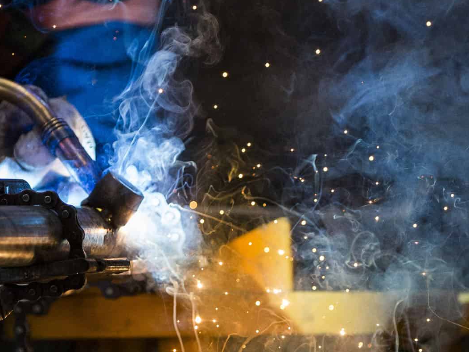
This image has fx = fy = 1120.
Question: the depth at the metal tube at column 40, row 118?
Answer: 31.8 inches

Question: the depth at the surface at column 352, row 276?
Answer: 36.2 inches

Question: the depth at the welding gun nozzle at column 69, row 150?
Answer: 31.0 inches

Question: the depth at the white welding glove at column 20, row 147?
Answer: 35.5 inches

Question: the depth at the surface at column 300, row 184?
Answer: 36.6 inches

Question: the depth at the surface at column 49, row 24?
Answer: 38.2 inches

